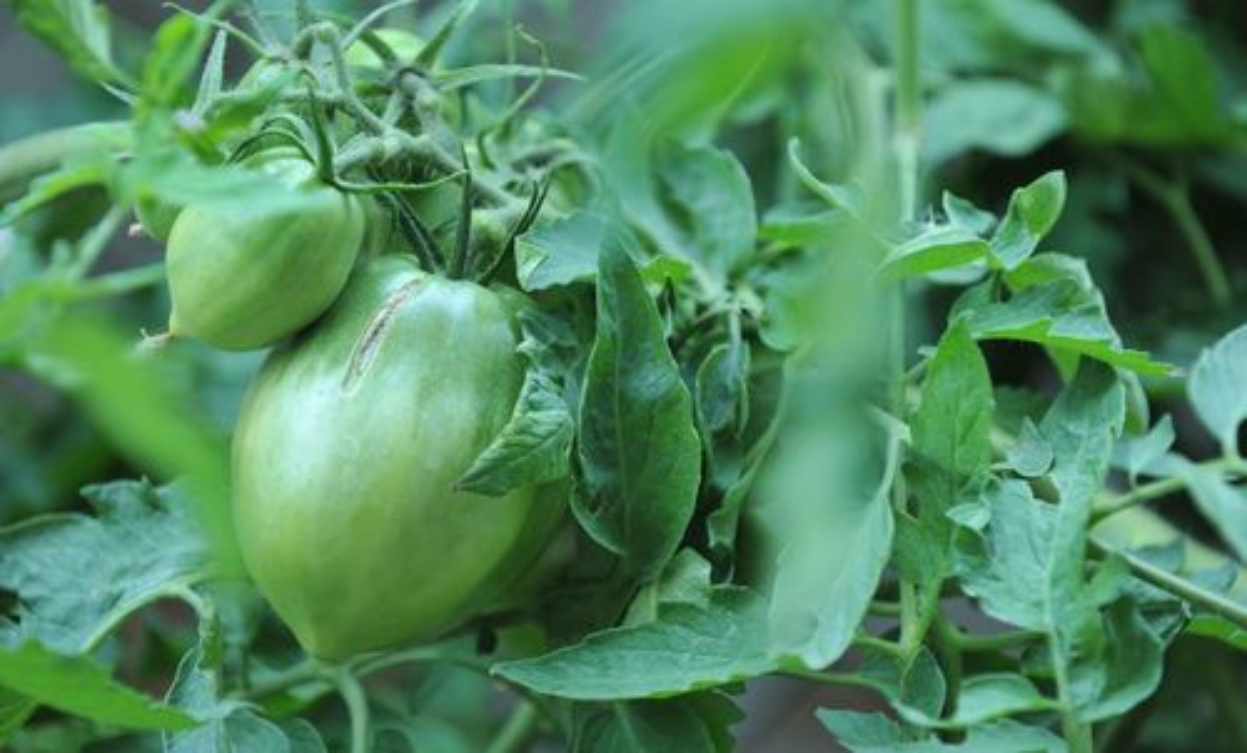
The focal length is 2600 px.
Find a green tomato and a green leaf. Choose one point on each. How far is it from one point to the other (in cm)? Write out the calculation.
Green tomato: at (385, 465), depth: about 57.3 cm
Green leaf: at (1056, 559), depth: about 55.9 cm
Difference in the image plane: about 14.7 cm
Depth difference = 57.3 - 55.9 = 1.4 cm
Straight-line distance = sqrt(difference in the image plane^2 + depth difference^2) = sqrt(14.7^2 + 1.4^2) = 14.8 cm
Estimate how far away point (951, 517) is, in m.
0.57
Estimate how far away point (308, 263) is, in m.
0.57
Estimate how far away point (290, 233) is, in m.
0.56
